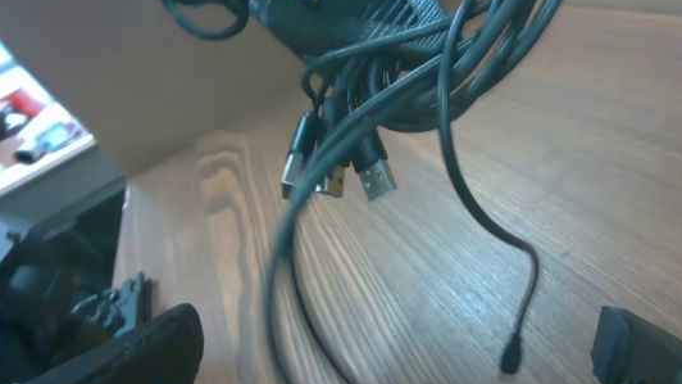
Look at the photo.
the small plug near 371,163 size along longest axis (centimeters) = 2.2
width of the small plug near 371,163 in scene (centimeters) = 1.2
